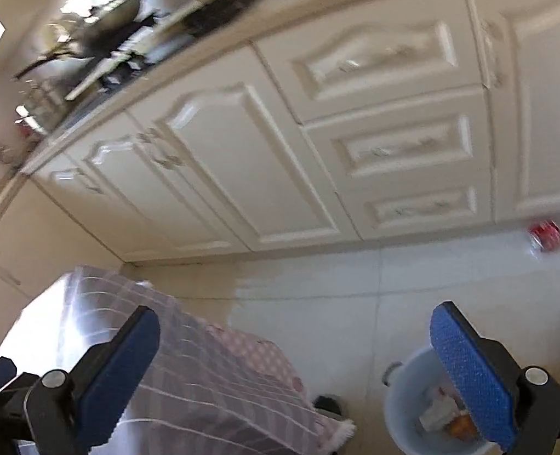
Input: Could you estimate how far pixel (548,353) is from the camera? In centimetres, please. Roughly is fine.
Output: 62 centimetres
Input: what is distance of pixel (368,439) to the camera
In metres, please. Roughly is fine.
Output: 0.73 metres
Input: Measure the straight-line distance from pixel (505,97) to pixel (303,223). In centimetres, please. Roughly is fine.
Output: 67 centimetres
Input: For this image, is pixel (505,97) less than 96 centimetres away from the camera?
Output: yes
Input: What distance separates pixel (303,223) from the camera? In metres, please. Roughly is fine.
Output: 1.03 metres
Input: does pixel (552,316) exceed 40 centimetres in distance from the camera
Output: yes
